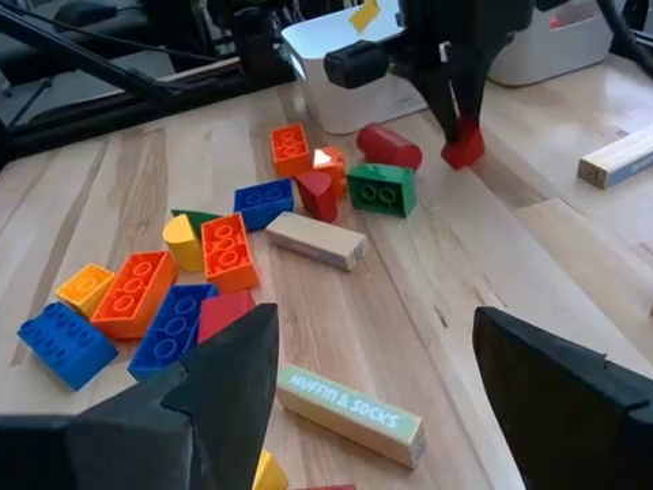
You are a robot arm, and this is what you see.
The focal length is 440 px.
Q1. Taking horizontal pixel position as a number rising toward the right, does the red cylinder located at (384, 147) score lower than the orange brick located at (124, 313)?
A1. no

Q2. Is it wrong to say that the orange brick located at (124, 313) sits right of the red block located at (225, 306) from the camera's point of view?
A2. yes

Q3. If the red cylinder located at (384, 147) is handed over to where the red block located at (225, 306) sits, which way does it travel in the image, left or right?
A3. left

